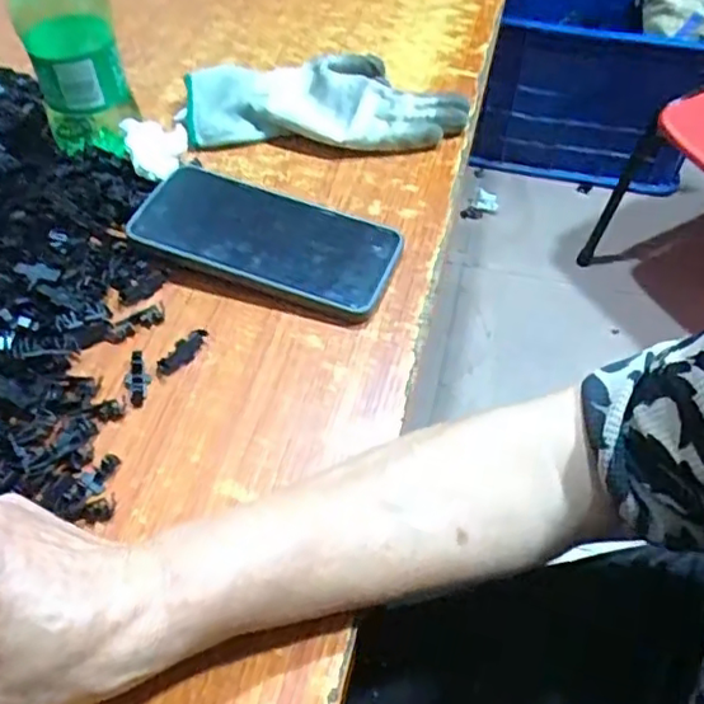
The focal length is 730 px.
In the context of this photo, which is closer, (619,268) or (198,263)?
(198,263)

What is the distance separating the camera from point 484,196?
1.505 metres

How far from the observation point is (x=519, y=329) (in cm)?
121.4

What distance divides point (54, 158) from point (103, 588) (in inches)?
13.22

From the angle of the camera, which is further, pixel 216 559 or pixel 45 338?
pixel 45 338

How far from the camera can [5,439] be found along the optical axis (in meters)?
0.368

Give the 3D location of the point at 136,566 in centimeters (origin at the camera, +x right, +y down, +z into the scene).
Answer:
(-8.5, 8.4, 28.6)

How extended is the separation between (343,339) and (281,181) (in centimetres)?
15.6

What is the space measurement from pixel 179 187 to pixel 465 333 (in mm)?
776

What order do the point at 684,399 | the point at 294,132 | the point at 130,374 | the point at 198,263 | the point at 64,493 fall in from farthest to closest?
the point at 294,132
the point at 198,263
the point at 130,374
the point at 64,493
the point at 684,399

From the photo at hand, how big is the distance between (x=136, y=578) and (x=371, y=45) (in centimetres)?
52.4

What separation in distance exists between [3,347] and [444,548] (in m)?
0.254

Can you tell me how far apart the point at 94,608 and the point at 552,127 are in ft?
4.701

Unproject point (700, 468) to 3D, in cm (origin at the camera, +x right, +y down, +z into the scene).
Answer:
(13.8, 4.6, 28.8)

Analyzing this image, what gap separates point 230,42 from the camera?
2.107ft

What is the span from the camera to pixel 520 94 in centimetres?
143.2

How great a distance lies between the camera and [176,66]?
0.615 m

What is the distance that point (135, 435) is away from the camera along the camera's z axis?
38.7 cm

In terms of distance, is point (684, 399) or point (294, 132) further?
point (294, 132)

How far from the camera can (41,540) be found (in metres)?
0.272

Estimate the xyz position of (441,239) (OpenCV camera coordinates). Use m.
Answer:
(0.059, -0.074, 0.476)

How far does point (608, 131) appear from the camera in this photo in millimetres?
1482

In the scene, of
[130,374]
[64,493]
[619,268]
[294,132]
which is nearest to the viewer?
[64,493]
